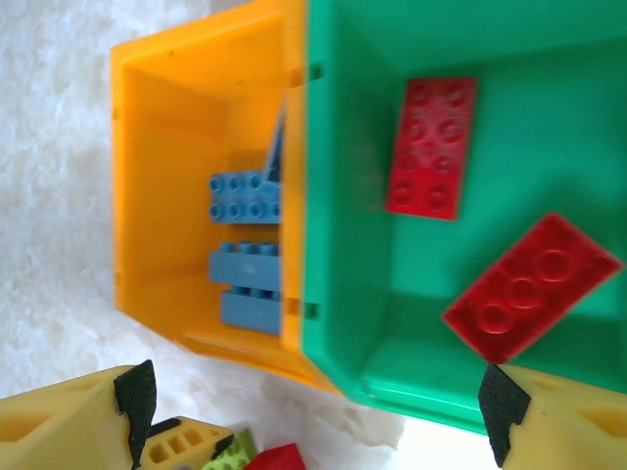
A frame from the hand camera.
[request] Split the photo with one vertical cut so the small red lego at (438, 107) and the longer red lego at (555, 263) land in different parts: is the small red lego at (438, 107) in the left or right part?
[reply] Left.
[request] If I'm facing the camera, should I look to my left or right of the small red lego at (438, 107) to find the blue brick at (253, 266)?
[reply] Right.
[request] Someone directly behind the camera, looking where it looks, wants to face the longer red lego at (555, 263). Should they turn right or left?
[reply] Right.
